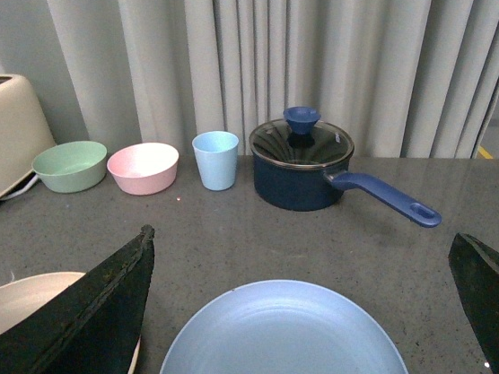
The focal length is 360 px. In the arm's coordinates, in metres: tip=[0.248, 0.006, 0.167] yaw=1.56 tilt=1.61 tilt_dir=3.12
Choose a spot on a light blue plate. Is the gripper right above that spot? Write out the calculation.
Light blue plate: at (283, 330)
Where the gripper would land: below the picture
Error right in the picture ≈ 0.000 m
Error up in the picture ≈ 0.172 m
Picture right, in the arm's axes = (cos(yaw), sin(yaw)) = (cos(1.56), sin(1.56)) = (0.011, 1.000)
Picture up, in the arm's axes = (-sin(yaw), cos(yaw)) = (-1.000, 0.011)
Move = error right × picture right + error up × picture up = 0.000 × (0.011, 1.000) + 0.172 × (-1.000, 0.011) = (-0.172, 0.002) m
Goal = tip + move = (0.248, 0.006) + (-0.172, 0.002) = (0.076, 0.008) m
Length of the move = √((-0.172)² + 0.002²) = 0.172 m
Lined up (within 0.02 m)? 0.172 ≥ 0.02, so no
